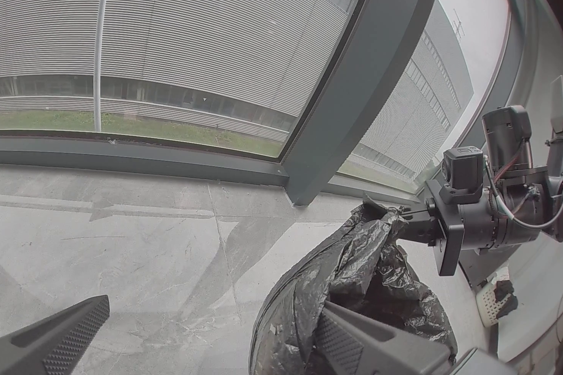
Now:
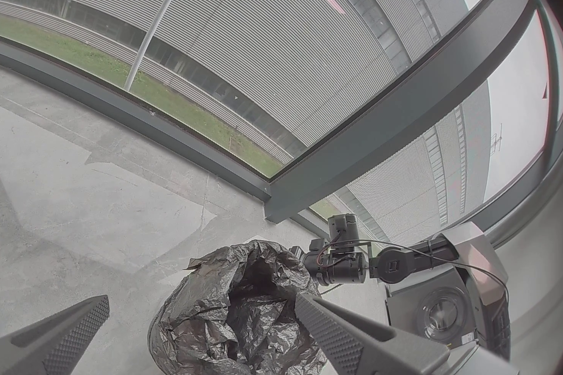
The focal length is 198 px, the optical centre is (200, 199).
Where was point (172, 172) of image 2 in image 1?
[164, 199]
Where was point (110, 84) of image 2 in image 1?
[56, 130]
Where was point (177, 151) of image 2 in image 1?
[161, 172]
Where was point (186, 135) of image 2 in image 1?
[163, 150]
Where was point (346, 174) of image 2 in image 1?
[370, 112]
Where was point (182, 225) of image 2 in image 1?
[201, 260]
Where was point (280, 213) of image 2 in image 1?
[308, 191]
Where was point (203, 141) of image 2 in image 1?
[186, 149]
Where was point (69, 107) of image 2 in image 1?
[22, 175]
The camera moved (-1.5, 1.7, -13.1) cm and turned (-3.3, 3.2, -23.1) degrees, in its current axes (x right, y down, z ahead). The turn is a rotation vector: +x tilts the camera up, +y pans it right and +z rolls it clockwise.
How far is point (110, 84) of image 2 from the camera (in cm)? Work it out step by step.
In image 1: (56, 130)
Lens distortion: too large to triangulate
Depth ≈ 52.3 cm
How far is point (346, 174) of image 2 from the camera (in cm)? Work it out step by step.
In image 1: (370, 112)
Lens distortion: too large to triangulate
Depth ≈ 43.7 cm
